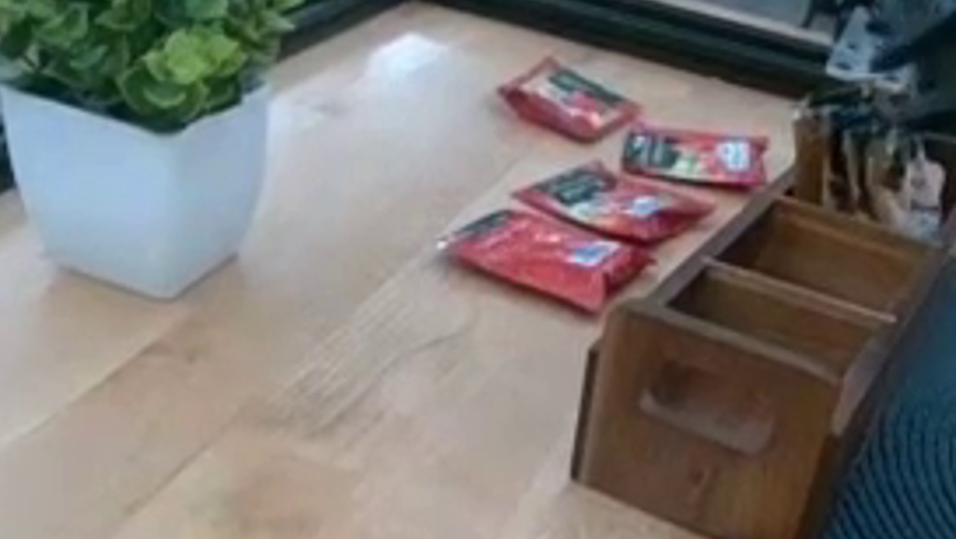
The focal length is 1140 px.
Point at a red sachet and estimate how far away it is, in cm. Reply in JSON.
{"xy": [530, 250], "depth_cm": 47.1}
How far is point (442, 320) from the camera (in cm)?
43.4
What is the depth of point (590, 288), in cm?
45.2
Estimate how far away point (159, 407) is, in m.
0.363
